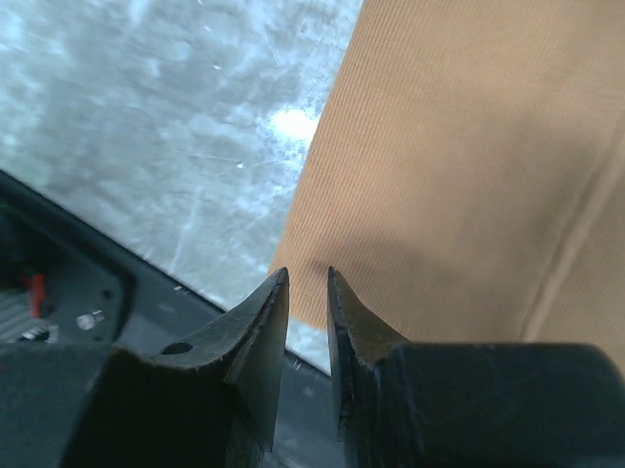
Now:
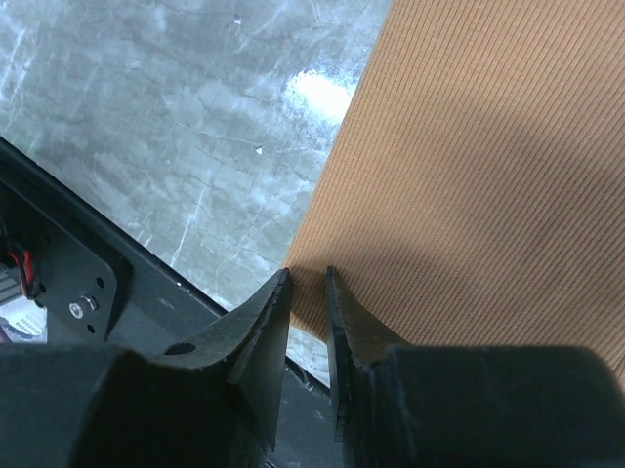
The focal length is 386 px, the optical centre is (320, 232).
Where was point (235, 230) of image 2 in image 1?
[224, 234]
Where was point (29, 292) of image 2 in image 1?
[40, 312]
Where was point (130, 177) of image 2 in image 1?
[132, 199]
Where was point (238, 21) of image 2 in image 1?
[217, 67]
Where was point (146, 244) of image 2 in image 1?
[148, 255]
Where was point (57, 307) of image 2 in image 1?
[66, 323]
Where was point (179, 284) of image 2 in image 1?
[178, 288]
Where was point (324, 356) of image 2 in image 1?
[307, 335]
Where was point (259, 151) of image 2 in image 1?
[239, 166]
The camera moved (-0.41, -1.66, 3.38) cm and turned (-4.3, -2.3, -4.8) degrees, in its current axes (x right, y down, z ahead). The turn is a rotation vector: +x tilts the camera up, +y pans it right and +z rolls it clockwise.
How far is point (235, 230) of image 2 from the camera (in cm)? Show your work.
Match in image 1: (224, 234)
Lens distortion: small
With the camera's turn undone = (224, 234) rotated by (4.3, 2.3, 4.8) degrees = (241, 198)
Shift in y = 198 - 230 = -32 px
Pixels from centre = 198 - 232 = -34 px
Depth = (focal length · move down - pixels from centre · move ahead) / shift = (386 · (-1.66) - (-34) · 3.38) / (-32) = (-640.76 - (-114.92)) / (-32) = -525.84 / (-32) = 16.4 cm
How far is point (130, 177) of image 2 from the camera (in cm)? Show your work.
Match in image 1: (132, 199)
Lens distortion: small
With the camera's turn undone = (132, 199) rotated by (4.3, 2.3, 4.8) degrees = (153, 156)
Shift in x = 153 - 130 = 23 px
Pixels from centre = 153 - 320 = -167 px
Depth = (focal length · move right - pixels from centre · move ahead) / shift = (386 · (-0.41) - (-167) · 3.38) / 23 = (-158.26 - (-564.46)) / 23 = 406.2 / 23 = 17.7 cm
